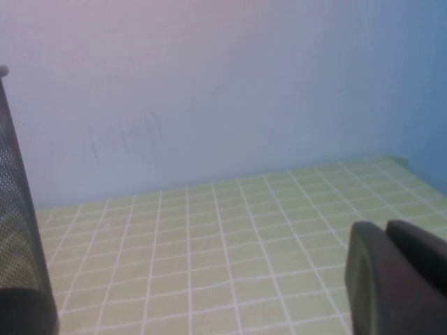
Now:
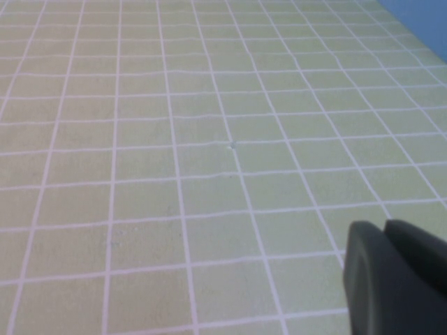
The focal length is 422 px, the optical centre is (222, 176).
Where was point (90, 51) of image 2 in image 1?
[165, 266]
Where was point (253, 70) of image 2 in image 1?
[312, 269]
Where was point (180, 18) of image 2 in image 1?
[240, 223]
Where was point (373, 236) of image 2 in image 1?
on the gripper
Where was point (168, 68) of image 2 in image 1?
[233, 275]
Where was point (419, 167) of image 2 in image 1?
out of view
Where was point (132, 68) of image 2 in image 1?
[202, 278]
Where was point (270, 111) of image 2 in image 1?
[335, 312]
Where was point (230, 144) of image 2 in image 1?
out of view
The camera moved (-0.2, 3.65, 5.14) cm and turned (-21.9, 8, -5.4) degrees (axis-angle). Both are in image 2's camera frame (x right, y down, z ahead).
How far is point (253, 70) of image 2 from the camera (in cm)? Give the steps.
Same point in image 1: (312, 269)
Lens distortion: small
With the camera's turn undone = (312, 269) rotated by (21.9, -8, 5.4) degrees = (249, 110)
Shift in y = 110 - 70 = 40 px
Pixels from centre = 110 - 176 = -66 px
Depth = (focal length * move down - pixels from centre * move ahead) / shift = (422 * 3.65 - (-66) * 5.14) / 40 = (1540.3 - (-339.24)) / 40 = 1879.54 / 40 = 47.0 cm
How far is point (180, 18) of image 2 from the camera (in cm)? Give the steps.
Same point in image 1: (240, 223)
Lens distortion: small
With the camera's turn undone = (240, 223) rotated by (21.9, -8, 5.4) degrees = (183, 57)
Shift in y = 57 - 18 = 39 px
Pixels from centre = 57 - 176 = -119 px
Depth = (focal length * move down - pixels from centre * move ahead) / shift = (422 * 3.65 - (-119) * 5.14) / 39 = (1540.3 - (-611.66)) / 39 = 2151.96 / 39 = 55.2 cm
